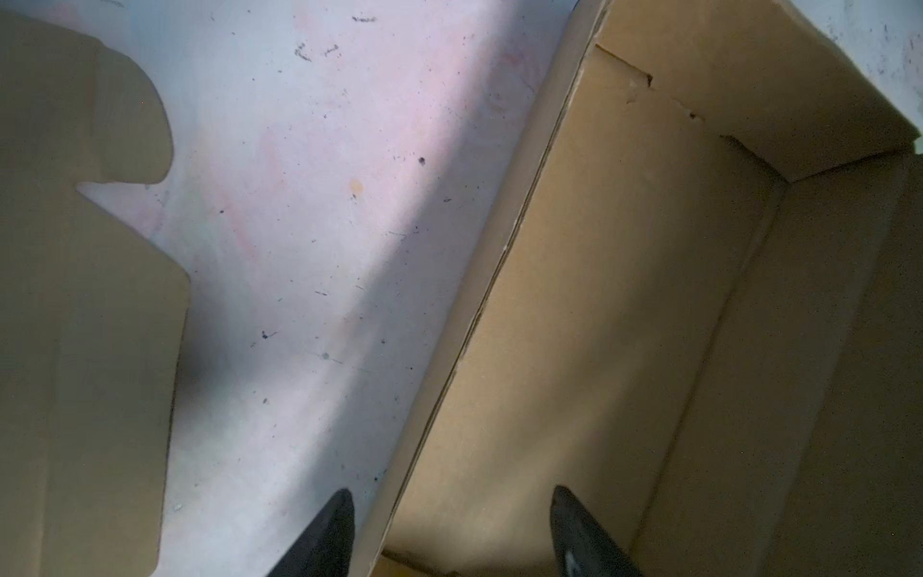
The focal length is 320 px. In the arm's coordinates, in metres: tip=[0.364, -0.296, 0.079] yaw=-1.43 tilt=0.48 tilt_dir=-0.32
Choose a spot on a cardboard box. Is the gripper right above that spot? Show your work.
Cardboard box: pixel (678, 357)
Spot straight below the gripper: (416, 425)
Offset right in the image ≈ 0.157 m
Offset up in the image ≈ 0.023 m
Image right, in the arm's axes = (cos(yaw), sin(yaw)) = (cos(-1.43), sin(-1.43)) = (0.140, -0.990)
Image up, in the arm's axes = (-sin(yaw), cos(yaw)) = (0.990, 0.140)
Move = offset right · image right + offset up · image up = 0.157 · (0.140, -0.990) + 0.023 · (0.990, 0.140) = (0.045, -0.152) m
New position = tip + move = (0.364, -0.296) + (0.045, -0.152) = (0.409, -0.448) m
Distance to move = √(0.045² + (-0.152)²) = 0.159 m
Lined up (within 0.02 m)? 0.159 ≥ 0.02, so no
